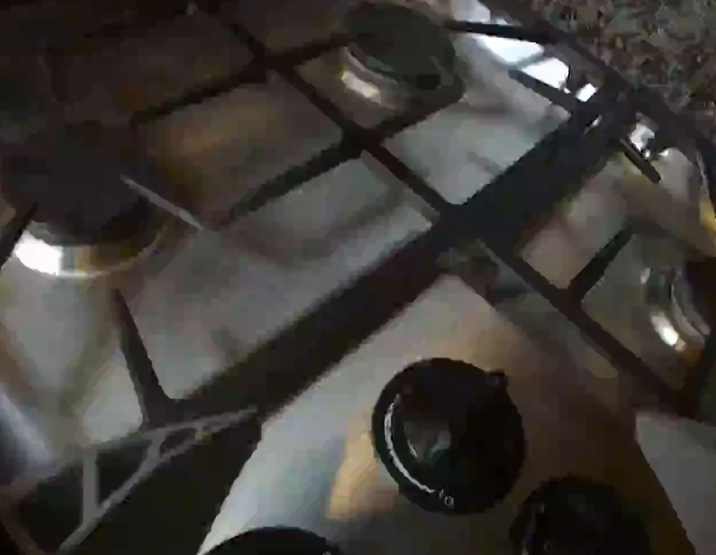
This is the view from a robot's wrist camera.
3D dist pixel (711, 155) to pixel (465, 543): 338 mm
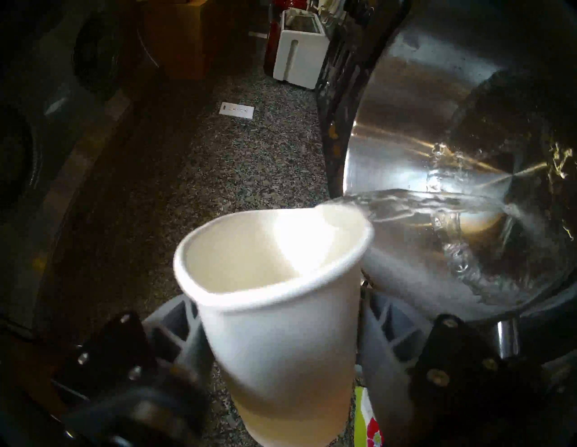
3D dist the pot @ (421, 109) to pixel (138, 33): 910 mm
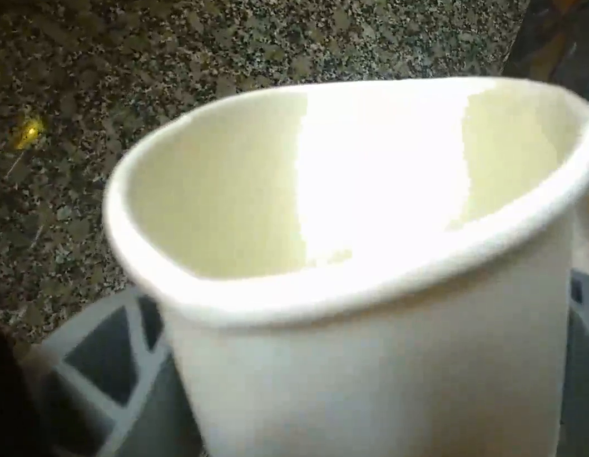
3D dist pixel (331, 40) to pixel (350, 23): 32 mm
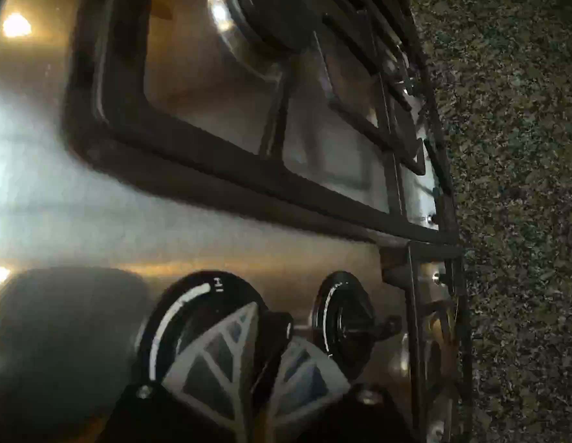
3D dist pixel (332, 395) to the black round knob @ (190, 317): 55 mm
